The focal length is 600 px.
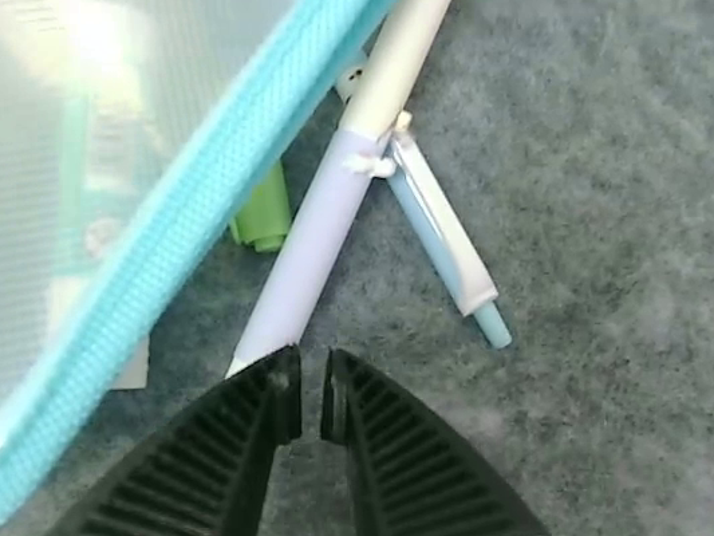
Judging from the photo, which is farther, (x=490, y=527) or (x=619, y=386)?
(x=619, y=386)

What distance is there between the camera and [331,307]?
0.485 ft

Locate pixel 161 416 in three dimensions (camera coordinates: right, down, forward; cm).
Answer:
(-4.4, 3.4, 13.6)

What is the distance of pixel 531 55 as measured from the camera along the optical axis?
17.1 cm

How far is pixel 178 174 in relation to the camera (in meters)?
0.114

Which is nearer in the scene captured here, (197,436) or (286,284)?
(197,436)

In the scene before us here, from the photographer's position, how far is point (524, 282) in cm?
15.9

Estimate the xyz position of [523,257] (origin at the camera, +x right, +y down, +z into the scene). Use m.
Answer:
(0.044, -0.003, 0.160)

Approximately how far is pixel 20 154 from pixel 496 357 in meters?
0.123

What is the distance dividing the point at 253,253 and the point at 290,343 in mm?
25

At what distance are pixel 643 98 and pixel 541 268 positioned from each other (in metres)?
0.061

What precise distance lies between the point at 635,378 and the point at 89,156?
0.148 m

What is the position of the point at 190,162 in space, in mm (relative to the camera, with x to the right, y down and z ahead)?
(-31, -20, 114)

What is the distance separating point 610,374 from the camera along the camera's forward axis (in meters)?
0.159

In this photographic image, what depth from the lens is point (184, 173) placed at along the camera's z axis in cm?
11.3

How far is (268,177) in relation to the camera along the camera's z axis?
143mm

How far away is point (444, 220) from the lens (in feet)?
0.490

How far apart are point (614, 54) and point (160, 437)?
15.9cm

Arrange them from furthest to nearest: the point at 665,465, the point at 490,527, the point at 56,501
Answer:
the point at 665,465, the point at 56,501, the point at 490,527

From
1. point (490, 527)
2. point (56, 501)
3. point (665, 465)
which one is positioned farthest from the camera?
point (665, 465)

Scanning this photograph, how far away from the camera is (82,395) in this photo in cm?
10.7

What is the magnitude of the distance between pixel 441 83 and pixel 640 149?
0.061 m

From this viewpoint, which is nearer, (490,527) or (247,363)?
(490,527)
